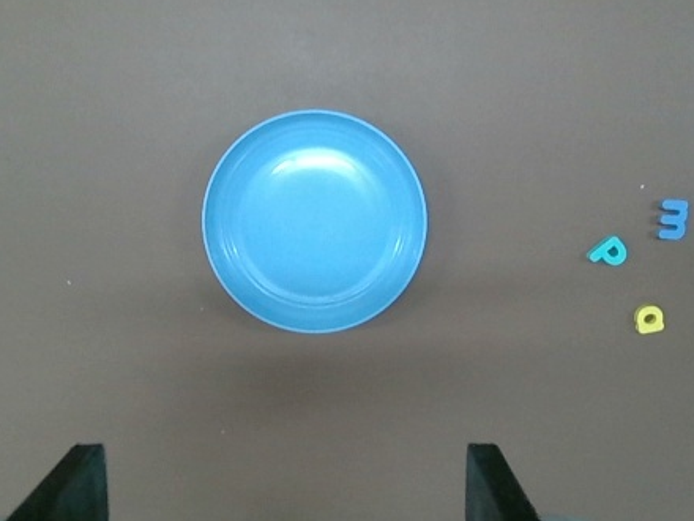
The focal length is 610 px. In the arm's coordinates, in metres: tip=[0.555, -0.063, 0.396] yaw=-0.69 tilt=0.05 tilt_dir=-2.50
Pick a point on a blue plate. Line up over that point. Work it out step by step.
Blue plate: at (313, 207)
Spot straight below the gripper: (321, 234)
Offset right in the image ≈ -0.007 m
Offset up in the image ≈ 0.024 m
Image right, in the arm's axes = (cos(yaw), sin(yaw)) = (cos(-0.69), sin(-0.69)) = (0.771, -0.637)
Image up, in the arm's axes = (-sin(yaw), cos(yaw)) = (0.637, 0.771)
Move = offset right × image right + offset up × image up = -0.007 × (0.771, -0.637) + 0.024 × (0.637, 0.771) = (0.010, 0.023) m
New position = tip + move = (0.555, -0.063) + (0.010, 0.023) = (0.565, -0.040) m
Length of the move = √(0.010² + 0.023²) = 0.025 m
Lined up already (within 0.02 m)? 0.025 ≥ 0.02, so no
